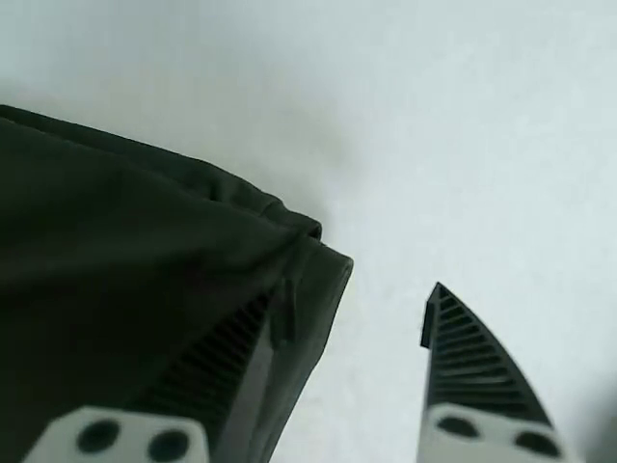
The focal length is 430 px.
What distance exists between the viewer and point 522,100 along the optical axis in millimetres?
169

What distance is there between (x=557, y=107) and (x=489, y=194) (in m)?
0.042

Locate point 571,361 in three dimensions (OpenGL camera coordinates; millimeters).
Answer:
(106, -54, -183)

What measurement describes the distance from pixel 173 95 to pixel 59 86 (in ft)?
0.144

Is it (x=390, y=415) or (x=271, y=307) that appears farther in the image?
(x=390, y=415)

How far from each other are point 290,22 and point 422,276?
0.368ft

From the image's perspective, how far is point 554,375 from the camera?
18.4 centimetres

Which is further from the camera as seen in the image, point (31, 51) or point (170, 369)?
point (31, 51)

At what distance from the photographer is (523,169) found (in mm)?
173

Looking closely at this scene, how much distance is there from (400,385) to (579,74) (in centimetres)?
14.4

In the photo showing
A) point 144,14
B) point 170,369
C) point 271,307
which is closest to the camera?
point 170,369

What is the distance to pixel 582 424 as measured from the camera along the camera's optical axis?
0.187 m

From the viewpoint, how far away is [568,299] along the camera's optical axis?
180 millimetres

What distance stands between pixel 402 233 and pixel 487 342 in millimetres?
79

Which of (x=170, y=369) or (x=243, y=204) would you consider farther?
(x=243, y=204)

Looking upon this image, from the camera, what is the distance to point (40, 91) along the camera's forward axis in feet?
0.553

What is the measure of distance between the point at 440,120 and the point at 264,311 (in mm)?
105

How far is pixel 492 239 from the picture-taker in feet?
0.580

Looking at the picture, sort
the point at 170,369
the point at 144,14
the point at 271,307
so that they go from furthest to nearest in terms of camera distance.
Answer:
the point at 144,14 → the point at 271,307 → the point at 170,369

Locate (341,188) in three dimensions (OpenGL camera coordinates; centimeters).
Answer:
(1.0, 1.7, -17.4)

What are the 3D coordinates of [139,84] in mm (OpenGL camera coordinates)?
(-69, 57, -168)

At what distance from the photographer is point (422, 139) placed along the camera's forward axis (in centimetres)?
17.1

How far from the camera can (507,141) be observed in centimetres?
17.1
